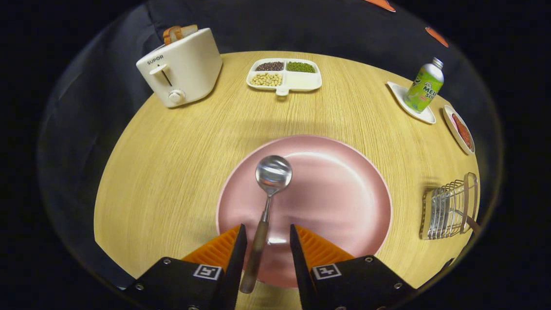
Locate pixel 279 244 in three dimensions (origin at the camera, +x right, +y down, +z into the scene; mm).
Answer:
(6, 120, 161)

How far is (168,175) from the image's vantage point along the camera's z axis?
216 millimetres

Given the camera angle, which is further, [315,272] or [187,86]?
[187,86]

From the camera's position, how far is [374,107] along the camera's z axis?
27.4 cm

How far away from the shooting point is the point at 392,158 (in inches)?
8.41

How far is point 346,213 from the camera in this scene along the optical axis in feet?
0.57

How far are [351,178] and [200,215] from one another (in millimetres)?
211

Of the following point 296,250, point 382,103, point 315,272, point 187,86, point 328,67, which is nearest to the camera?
point 315,272

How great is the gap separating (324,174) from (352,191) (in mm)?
46

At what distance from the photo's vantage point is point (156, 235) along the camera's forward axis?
0.16m

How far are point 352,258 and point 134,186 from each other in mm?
345

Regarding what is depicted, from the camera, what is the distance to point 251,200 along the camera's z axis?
7.29 inches

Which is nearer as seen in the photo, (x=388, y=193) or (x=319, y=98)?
(x=388, y=193)

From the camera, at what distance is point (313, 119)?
0.26m

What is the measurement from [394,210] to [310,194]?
0.14m

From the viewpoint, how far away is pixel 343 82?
0.32 meters

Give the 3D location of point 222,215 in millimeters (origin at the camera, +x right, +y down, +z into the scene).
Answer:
(-59, 77, 160)
